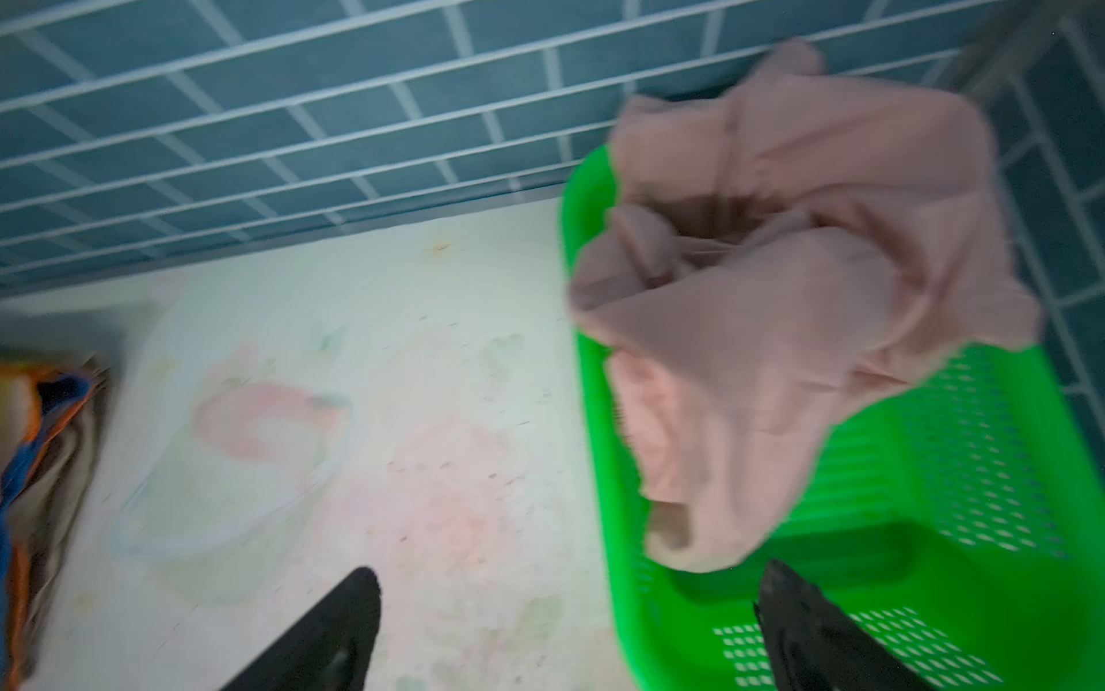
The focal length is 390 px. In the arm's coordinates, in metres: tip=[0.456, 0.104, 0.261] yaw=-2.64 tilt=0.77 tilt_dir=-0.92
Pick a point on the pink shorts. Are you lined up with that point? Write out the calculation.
Pink shorts: pixel (777, 300)
Where the gripper would land if lowered straight down: (599, 508)
Gap right in the image: about 0.106 m
Gap up in the image: about 0.107 m
Image right, in the arm's axes = (cos(yaw), sin(yaw)) = (cos(-2.64), sin(-2.64)) = (-0.877, -0.481)
Image up, in the arm's axes = (-sin(yaw), cos(yaw)) = (0.481, -0.877)
Move = gap right * image right + gap up * image up = 0.106 * (-0.877, -0.481) + 0.107 * (0.481, -0.877) = (-0.041, -0.145) m
New position = tip + move = (0.456, 0.104) + (-0.041, -0.145) = (0.415, -0.041) m
Length of the move = sqrt((-0.041)^2 + (-0.145)^2) = 0.151 m
Lined up (within 0.02 m)? 0.151 >= 0.02, so no
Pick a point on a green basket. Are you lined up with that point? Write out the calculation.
Green basket: pixel (885, 562)
Where the gripper would land if lowered straight down: (599, 508)
Gap right in the image: about 0.215 m
Gap up in the image: about -0.036 m
Image right, in the arm's axes = (cos(yaw), sin(yaw)) = (cos(-2.64), sin(-2.64)) = (-0.877, -0.481)
Image up, in the arm's axes = (-sin(yaw), cos(yaw)) = (0.481, -0.877)
Move = gap right * image right + gap up * image up = 0.215 * (-0.877, -0.481) + (-0.036) * (0.481, -0.877) = (-0.206, -0.072) m
New position = tip + move = (0.456, 0.104) + (-0.206, -0.072) = (0.250, 0.032) m
Length of the move = sqrt((-0.206)^2 + (-0.072)^2) = 0.218 m
Lined up (within 0.02 m)? 0.218 >= 0.02, so no
